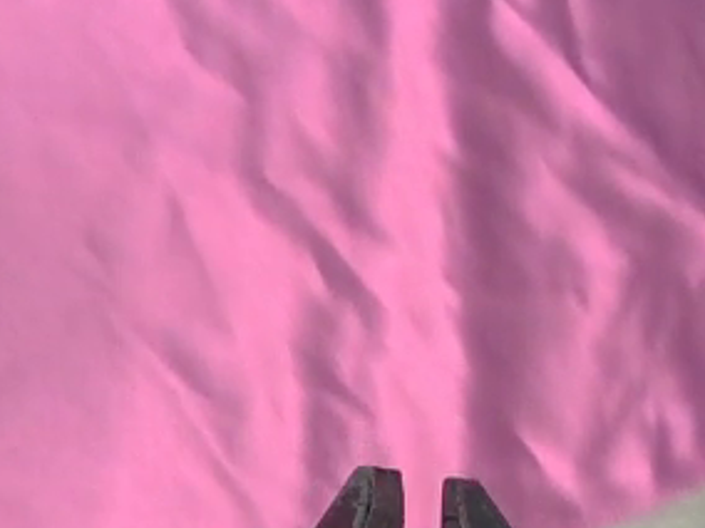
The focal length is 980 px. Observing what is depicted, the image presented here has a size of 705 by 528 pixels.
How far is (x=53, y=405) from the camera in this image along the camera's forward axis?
0.258 meters

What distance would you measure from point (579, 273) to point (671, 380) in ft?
0.202

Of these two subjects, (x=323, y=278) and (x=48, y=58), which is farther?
(x=323, y=278)

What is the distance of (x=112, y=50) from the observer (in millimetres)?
264

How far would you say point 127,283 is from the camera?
0.266 m

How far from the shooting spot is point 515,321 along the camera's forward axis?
323mm

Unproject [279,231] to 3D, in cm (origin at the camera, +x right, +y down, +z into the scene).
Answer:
(-2.1, -0.9, 28.6)

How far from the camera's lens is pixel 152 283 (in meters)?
0.270

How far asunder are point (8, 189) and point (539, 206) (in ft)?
0.541

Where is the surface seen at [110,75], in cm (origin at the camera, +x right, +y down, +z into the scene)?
(-6.2, -4.8, 26.4)

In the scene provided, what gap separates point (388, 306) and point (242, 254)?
1.95 inches

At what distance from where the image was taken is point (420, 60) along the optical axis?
0.305 m

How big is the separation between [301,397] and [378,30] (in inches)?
4.38

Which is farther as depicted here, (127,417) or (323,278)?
(323,278)

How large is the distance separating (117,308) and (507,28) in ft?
0.497

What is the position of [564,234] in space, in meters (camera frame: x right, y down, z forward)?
(0.073, -0.010, 0.332)

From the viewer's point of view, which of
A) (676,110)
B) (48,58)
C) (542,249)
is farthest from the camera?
(676,110)

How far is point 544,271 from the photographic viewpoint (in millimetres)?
328

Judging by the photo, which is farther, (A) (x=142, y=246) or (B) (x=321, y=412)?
(B) (x=321, y=412)

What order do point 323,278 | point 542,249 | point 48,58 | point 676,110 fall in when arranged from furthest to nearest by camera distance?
point 676,110, point 542,249, point 323,278, point 48,58

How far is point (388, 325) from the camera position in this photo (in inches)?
11.88

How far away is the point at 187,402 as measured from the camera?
0.899 feet
